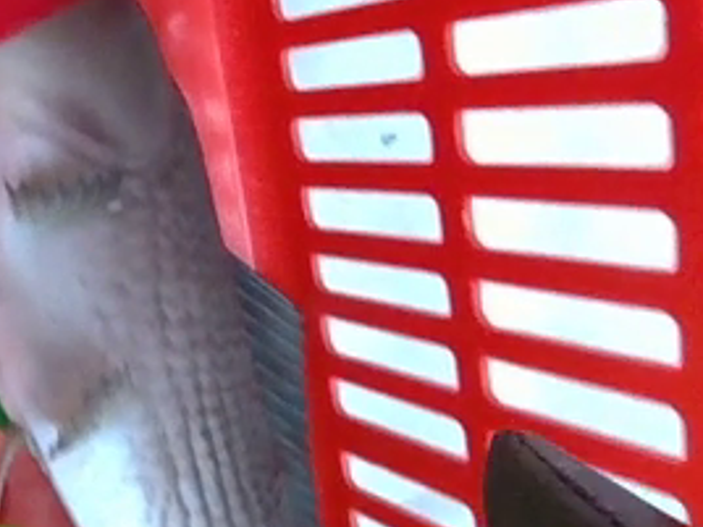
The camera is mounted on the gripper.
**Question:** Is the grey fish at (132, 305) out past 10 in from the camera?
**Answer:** no

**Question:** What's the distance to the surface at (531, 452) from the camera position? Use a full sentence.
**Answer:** The camera sees the surface at (531, 452) at a depth of 5.5 in.

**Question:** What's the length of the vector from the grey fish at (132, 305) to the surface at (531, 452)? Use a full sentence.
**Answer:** The segment joining the grey fish at (132, 305) and the surface at (531, 452) has a length of 2.9 in.

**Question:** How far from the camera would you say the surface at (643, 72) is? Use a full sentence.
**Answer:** From the lens, the surface at (643, 72) is about 6.1 in away.

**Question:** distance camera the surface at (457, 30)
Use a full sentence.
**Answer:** Measured from the camera, the surface at (457, 30) is 7.2 in away.

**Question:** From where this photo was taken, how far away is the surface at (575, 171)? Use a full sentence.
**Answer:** The depth at the surface at (575, 171) is 6.7 in.

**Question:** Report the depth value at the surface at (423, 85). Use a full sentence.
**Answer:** Relative to the camera, the surface at (423, 85) sits at a depth of 7.6 in.

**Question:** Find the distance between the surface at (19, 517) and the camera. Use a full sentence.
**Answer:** Looking through the camera, the surface at (19, 517) is about 8.5 in away.

